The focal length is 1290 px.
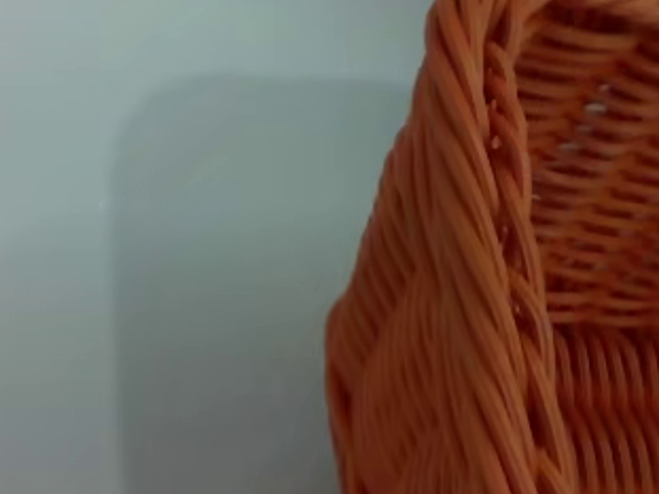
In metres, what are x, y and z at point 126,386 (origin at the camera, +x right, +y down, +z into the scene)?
(-0.050, 0.035, 0.317)

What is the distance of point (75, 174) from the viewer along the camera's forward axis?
337 mm

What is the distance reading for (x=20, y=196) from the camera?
12.98 inches

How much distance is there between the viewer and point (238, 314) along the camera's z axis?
334 mm

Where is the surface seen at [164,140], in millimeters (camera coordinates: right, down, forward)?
(-45, -29, 348)

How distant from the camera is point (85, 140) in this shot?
341 mm

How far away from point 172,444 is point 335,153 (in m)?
0.098

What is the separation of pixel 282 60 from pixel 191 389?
10.4 cm

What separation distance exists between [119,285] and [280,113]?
0.072m

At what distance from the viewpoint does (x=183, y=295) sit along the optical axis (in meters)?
0.332

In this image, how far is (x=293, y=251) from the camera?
1.137 feet

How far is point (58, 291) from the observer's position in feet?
1.057

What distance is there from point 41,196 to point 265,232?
6.1 cm

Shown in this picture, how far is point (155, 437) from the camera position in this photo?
1.031ft

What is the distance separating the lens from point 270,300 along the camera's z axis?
339 millimetres

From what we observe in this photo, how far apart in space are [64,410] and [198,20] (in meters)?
0.123

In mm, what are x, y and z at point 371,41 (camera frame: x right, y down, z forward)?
(12, -61, 382)

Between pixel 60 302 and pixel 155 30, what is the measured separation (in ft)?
0.289
